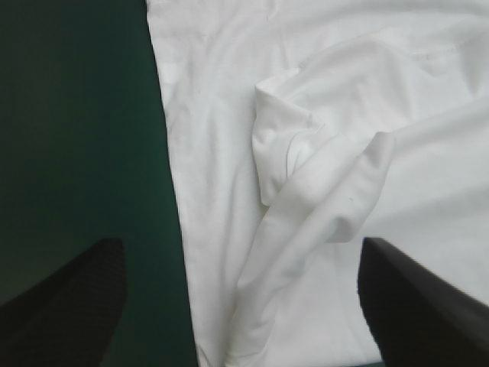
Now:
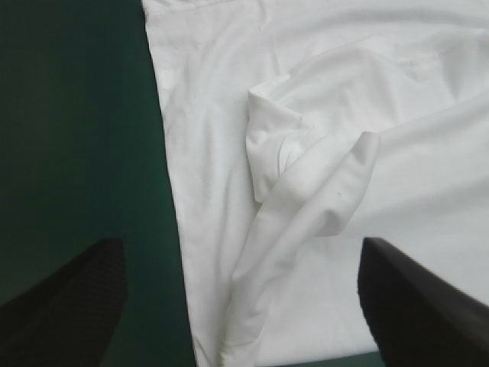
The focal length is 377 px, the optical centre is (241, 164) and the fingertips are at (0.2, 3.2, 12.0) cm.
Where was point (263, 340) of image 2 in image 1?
[269, 350]
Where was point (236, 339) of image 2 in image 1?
[241, 350]
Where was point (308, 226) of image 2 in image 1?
[317, 233]
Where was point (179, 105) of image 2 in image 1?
[182, 100]
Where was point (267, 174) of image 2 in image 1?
[275, 176]
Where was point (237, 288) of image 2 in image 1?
[242, 297]
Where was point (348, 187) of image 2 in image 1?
[361, 193]
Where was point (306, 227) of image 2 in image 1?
[315, 234]
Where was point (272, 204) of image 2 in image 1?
[279, 208]
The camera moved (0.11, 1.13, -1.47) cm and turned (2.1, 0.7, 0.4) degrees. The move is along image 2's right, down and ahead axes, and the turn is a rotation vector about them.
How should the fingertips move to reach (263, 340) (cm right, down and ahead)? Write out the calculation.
Match in image 1: (269, 350)
Lens distortion: small
With the camera's turn undone = (269, 350) rotated by (-2.1, -0.7, -0.4) degrees = (266, 367)
Parallax in y = 367 - 340 = 27 px
Pixels from centre = 367 - 164 = 203 px
Depth = (focal length * move down - pixels from centre * move ahead) / parallax = (377 * 1.13 - 203 * (-1.47)) / 27 = (426.01 - (-298.41)) / 27 = 724.42 / 27 = 26.8 cm
Right of the camera = (x - centre x) * depth / focal length = (263 - 241) * 26.8 / 377 = 1.6 cm
Down from the camera = (y - centre y) * depth / focal length = (340 - 164) * 26.8 / 377 = 12.5 cm
Offset = (right, down, depth) - fingertips = (1.6, 12.5, 26.8) - (0.2, 3.2, 12.0) = (1.4, 9.3, 14.8) cm
Between the fingers? no
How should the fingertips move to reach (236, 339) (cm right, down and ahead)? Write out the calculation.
Match in image 1: (241, 350)
Lens distortion: small
With the camera's turn undone = (241, 350) rotated by (-2.1, -0.7, -0.4) degrees = (238, 368)
Parallax in y = 368 - 339 = 29 px
Pixels from centre = 368 - 164 = 204 px
Depth = (focal length * move down - pixels from centre * move ahead) / parallax = (377 * 1.13 - 204 * (-1.47)) / 29 = (426.01 - (-299.88)) / 29 = 725.89 / 29 = 25.0 cm
Right of the camera = (x - centre x) * depth / focal length = (236 - 241) * 25.0 / 377 = -0.3 cm
Down from the camera = (y - centre y) * depth / focal length = (339 - 164) * 25.0 / 377 = 11.6 cm
Offset = (right, down, depth) - fingertips = (-0.3, 11.6, 25.0) - (0.2, 3.2, 12.0) = (-0.5, 8.4, 13.0) cm
Between the fingers? no
